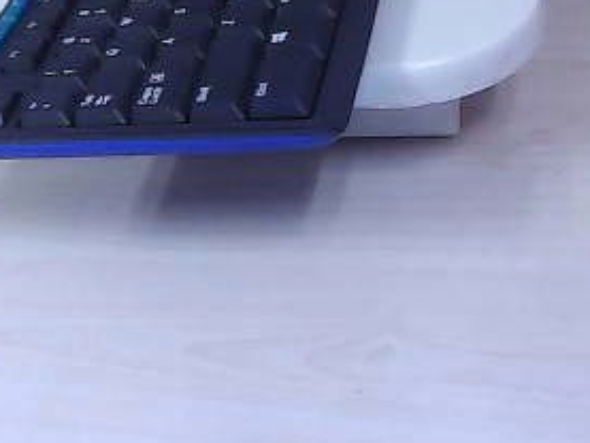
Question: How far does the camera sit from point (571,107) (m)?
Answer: Point (571,107) appears at a camera distance of 0.397 metres.

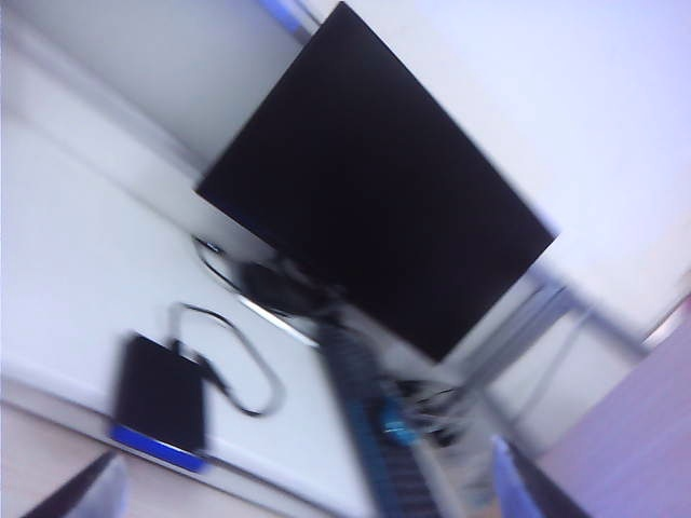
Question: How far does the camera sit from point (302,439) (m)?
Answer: Point (302,439) appears at a camera distance of 0.519 metres.

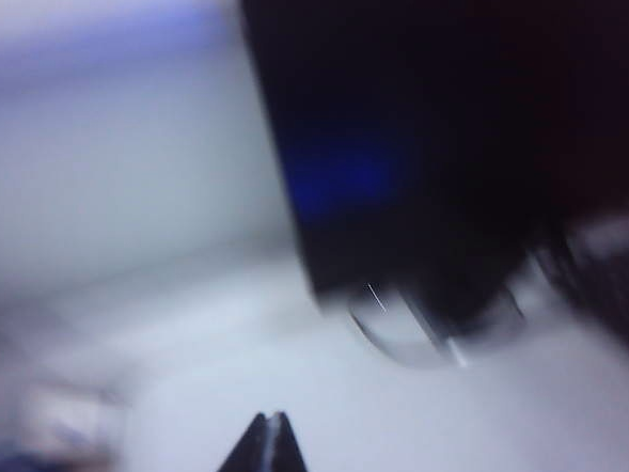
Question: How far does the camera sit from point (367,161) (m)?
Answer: Point (367,161) appears at a camera distance of 0.459 metres.

